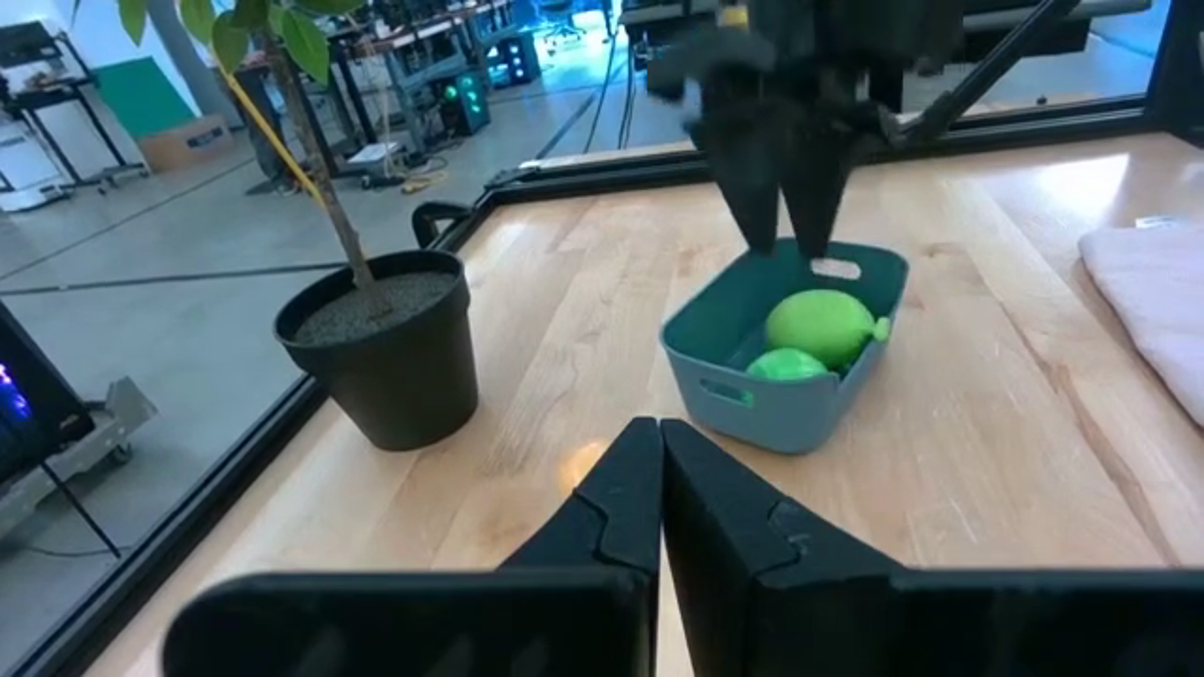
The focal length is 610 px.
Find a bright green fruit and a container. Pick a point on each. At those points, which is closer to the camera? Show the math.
Bright green fruit: pixel (776, 360), depth ≈ 33.1 cm
Container: pixel (779, 414), depth ≈ 29.9 cm
Compare the depths: 29.9 < 33.1
Closer: container
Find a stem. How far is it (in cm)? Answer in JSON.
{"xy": [286, 78], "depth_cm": 31.6}
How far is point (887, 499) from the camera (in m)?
0.300
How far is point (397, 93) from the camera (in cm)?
441.2
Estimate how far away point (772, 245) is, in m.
0.322
